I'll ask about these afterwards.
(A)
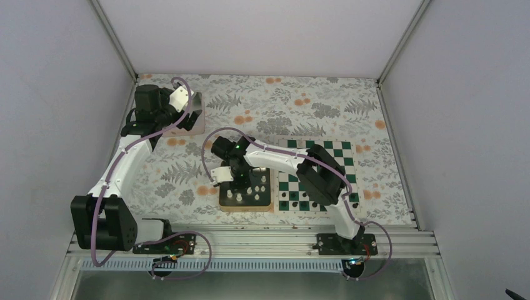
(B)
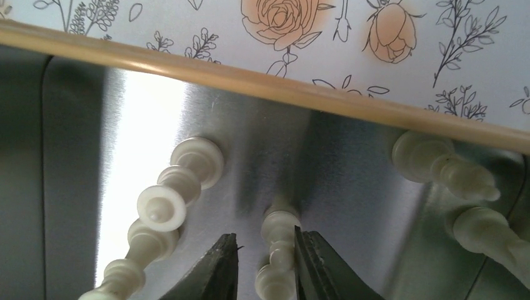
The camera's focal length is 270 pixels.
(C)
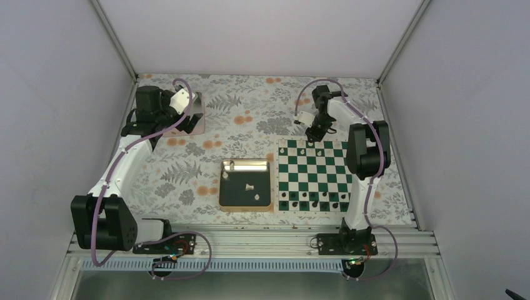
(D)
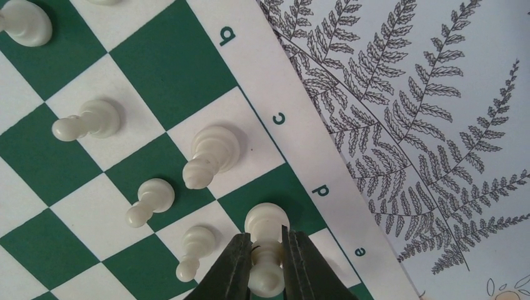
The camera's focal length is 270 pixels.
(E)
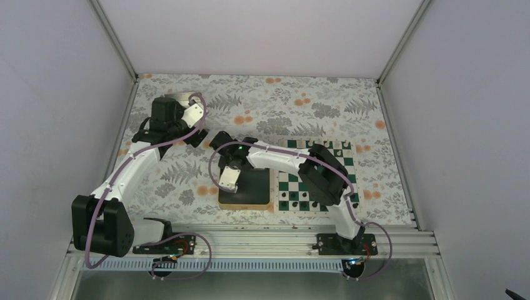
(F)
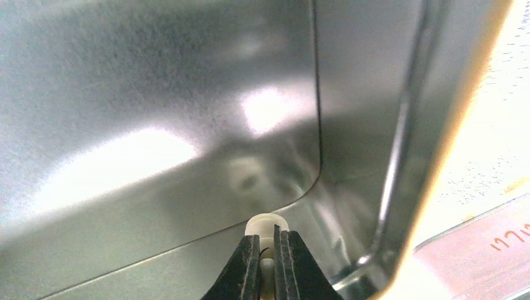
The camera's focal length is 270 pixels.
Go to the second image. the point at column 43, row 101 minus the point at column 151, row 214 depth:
3.3 cm.
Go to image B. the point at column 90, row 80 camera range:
9.4 cm.
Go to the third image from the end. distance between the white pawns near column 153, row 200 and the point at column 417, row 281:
13.2 cm.
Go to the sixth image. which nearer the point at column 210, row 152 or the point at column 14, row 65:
The point at column 14, row 65.
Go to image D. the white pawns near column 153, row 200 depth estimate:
11.2 cm.
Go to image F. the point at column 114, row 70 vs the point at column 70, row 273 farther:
The point at column 70, row 273.
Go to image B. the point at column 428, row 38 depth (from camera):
9.2 cm.
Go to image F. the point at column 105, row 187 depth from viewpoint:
9.6 cm.
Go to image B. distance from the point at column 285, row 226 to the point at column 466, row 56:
8.9 cm.
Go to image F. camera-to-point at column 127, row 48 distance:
6.9 cm.
